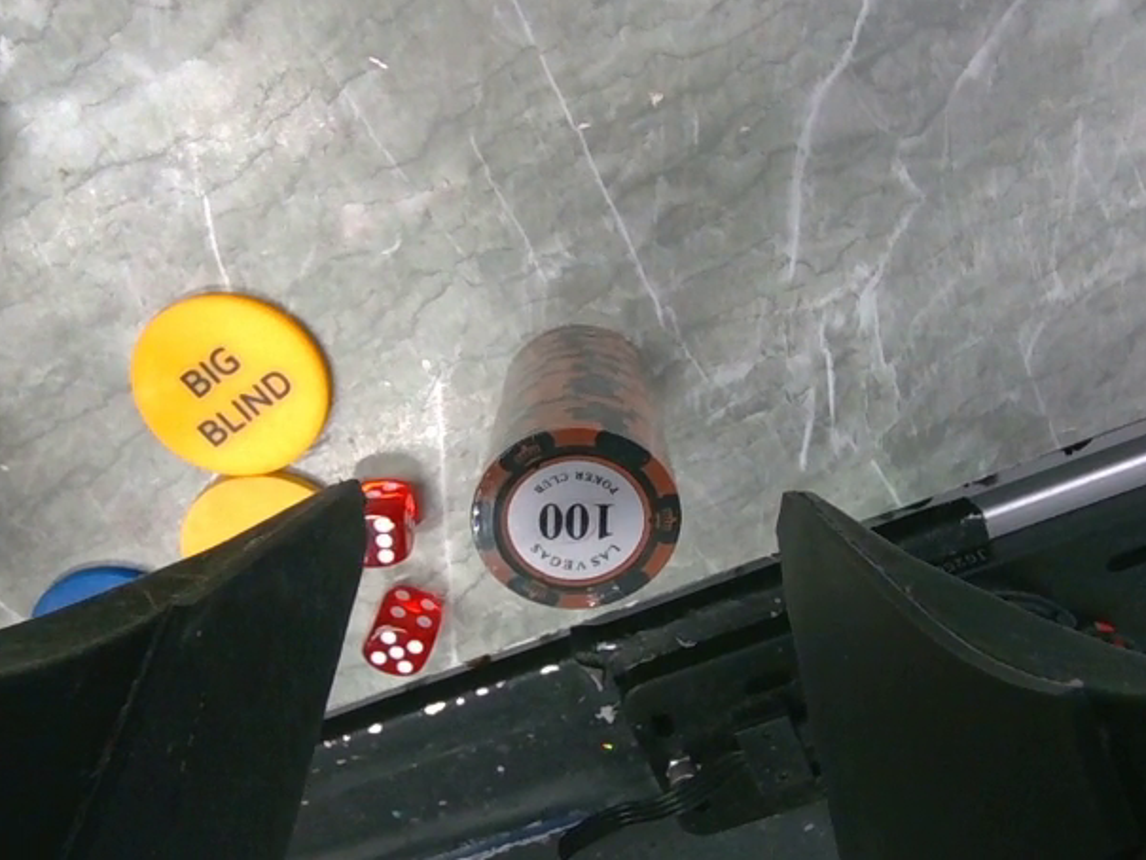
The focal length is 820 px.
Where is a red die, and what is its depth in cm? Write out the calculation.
Position in the image: (410, 618)
Edge pixels: (386, 673), (422, 590)
Size in pixels = sqrt((422 - 386)**2 + (673 - 590)**2) = 90 px
True size ~ 2.4 cm
Depth = focal length * true size / size in pixels = 820 * 2.4 / 90 = 21.9 cm
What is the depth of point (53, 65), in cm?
18.0
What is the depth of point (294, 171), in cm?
19.2
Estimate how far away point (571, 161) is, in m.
0.194
